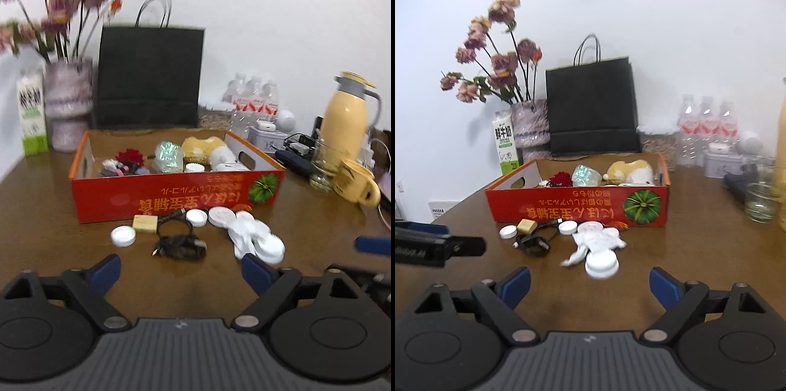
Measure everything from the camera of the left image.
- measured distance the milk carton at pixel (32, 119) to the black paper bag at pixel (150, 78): 12.9 inches
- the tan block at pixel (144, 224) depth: 11.2 inches
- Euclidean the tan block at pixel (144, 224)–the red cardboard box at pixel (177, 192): 2.5 inches
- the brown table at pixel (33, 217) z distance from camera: 11.0 inches
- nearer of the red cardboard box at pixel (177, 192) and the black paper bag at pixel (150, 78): The red cardboard box
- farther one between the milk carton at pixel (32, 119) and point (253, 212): The milk carton at pixel (32, 119)
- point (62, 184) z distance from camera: 14.6 inches
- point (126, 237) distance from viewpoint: 10.4 inches
